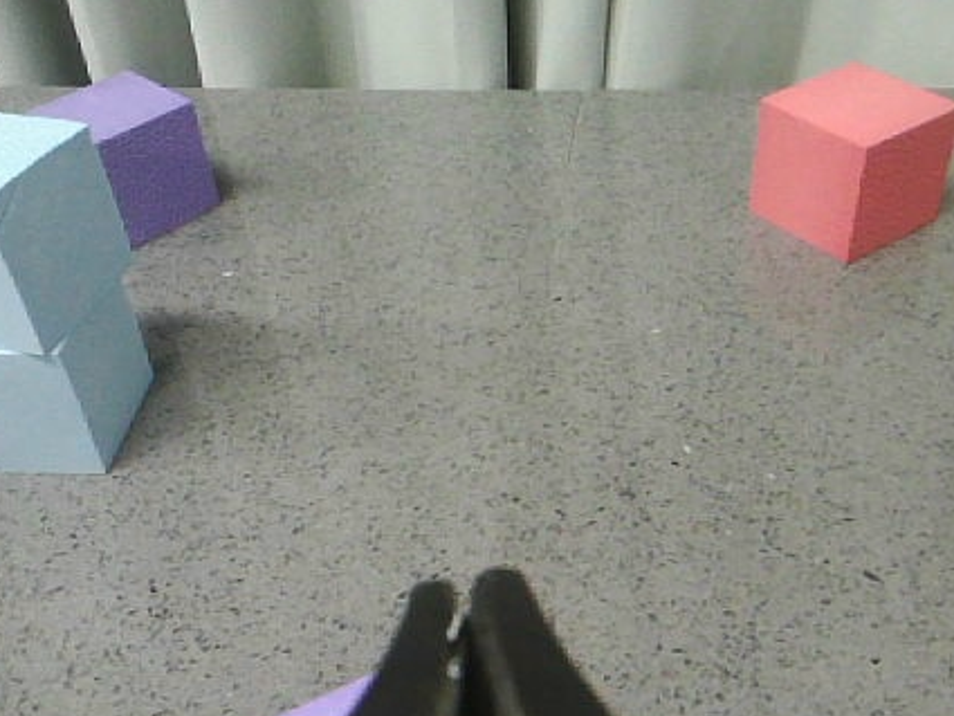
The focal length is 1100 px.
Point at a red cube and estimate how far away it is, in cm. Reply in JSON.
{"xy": [858, 142], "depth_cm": 46.7}
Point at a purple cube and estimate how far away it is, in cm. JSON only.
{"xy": [144, 126], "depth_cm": 53.0}
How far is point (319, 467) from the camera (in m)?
0.424
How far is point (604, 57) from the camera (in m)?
0.655
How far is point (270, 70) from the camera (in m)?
0.700
